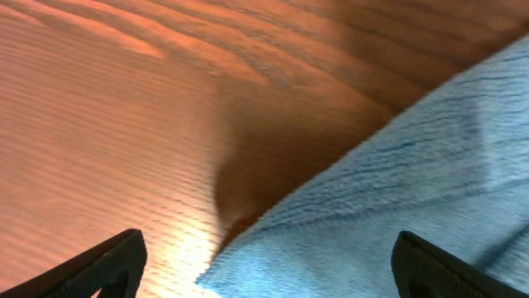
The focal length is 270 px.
Operator: Would you say the cloth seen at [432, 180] is less than 4 cm from the gripper's fingertips?
a. No b. Yes
Robot: a
